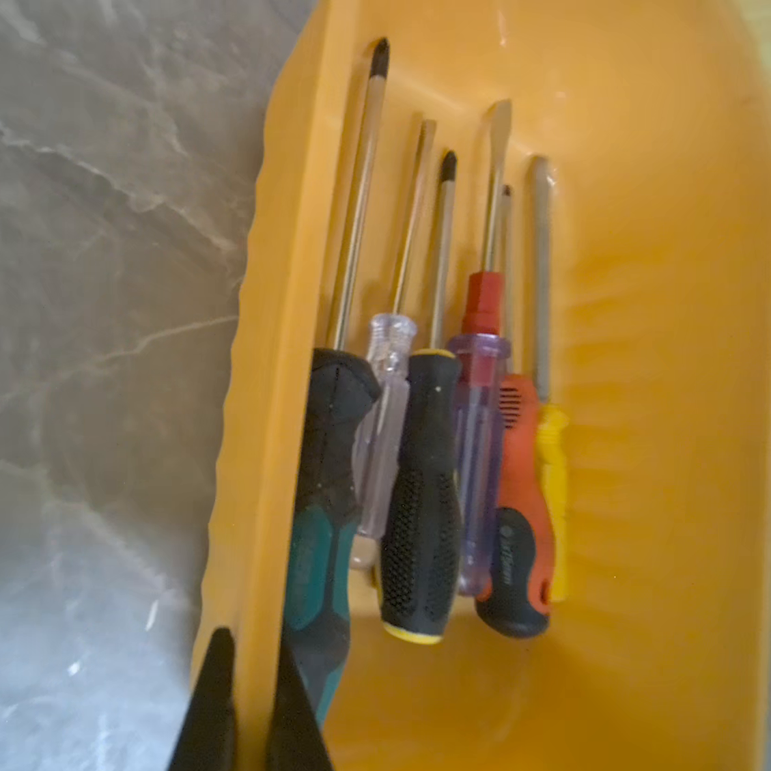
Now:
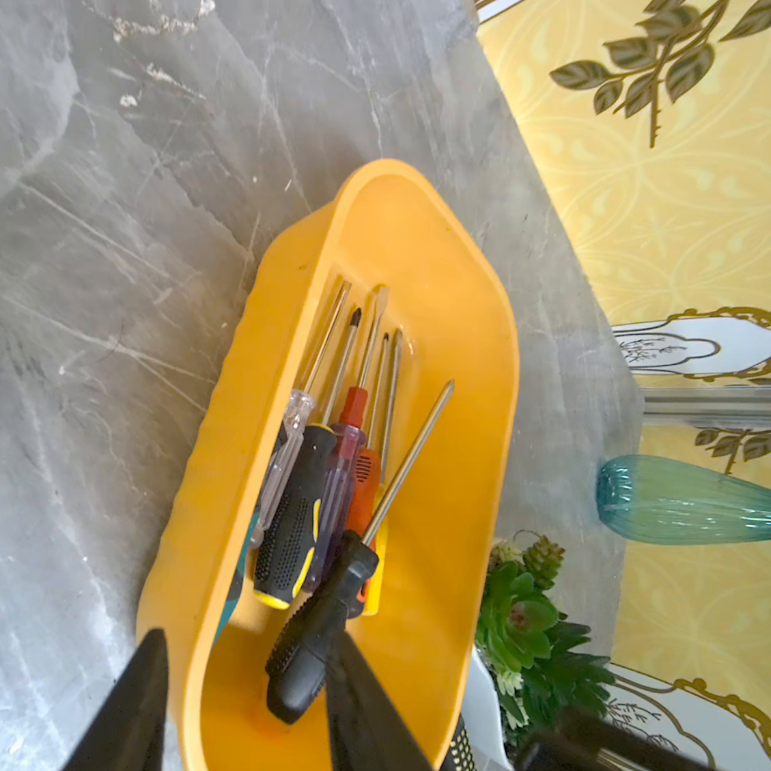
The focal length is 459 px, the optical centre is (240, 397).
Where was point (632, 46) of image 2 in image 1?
out of view
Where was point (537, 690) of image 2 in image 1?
out of view
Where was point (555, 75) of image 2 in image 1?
out of view
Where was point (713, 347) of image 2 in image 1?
out of view
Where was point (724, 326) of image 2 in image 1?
out of view
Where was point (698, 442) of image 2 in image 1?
out of view
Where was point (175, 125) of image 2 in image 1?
out of view
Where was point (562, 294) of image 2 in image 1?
hidden
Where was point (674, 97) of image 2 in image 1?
out of view
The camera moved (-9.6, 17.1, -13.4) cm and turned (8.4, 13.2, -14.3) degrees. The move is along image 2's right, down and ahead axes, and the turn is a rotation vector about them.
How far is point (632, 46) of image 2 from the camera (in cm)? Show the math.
In image 1: out of view, so can't triangulate
Estimated depth ≈ 37.2 cm
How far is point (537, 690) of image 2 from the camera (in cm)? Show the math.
In image 1: out of view, so can't triangulate
Estimated depth ≈ 28.3 cm
